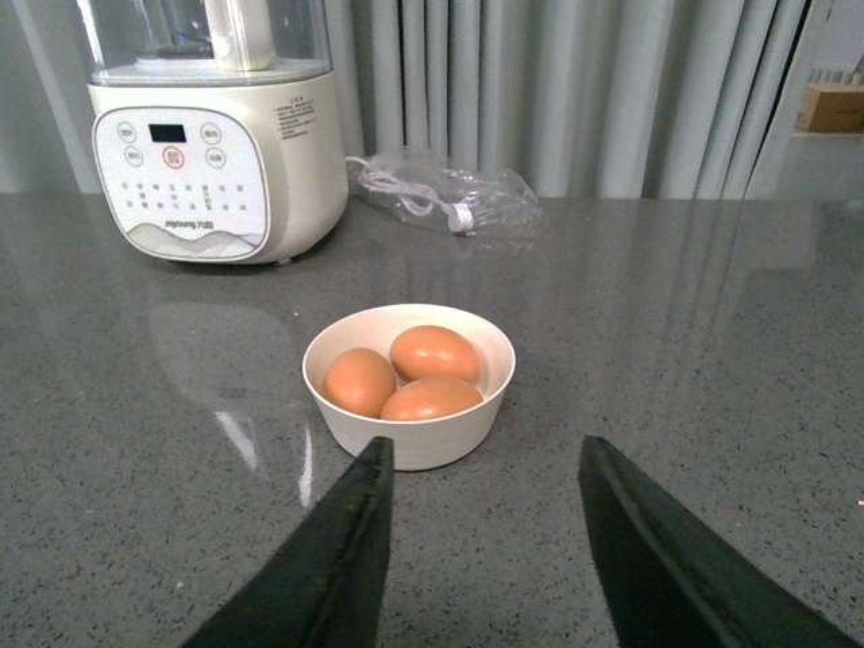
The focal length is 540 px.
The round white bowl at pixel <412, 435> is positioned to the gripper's left.
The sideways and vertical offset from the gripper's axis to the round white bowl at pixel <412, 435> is 18 millimeters left and 103 millimeters down.
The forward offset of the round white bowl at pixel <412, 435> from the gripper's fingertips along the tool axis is 123 millimeters.
